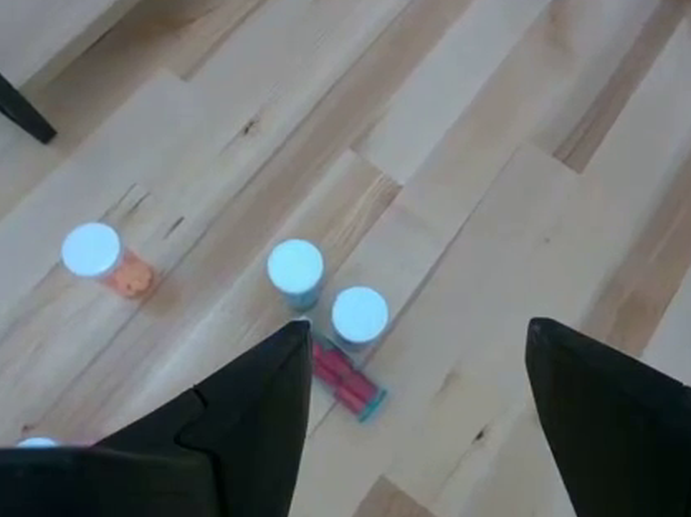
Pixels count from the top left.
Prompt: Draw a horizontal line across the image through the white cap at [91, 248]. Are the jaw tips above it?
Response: no

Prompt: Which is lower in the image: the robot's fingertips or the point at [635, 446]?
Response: the point at [635, 446]

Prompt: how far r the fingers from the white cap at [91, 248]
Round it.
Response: 20 cm

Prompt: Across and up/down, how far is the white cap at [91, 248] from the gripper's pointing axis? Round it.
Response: left: 14 cm, down: 3 cm

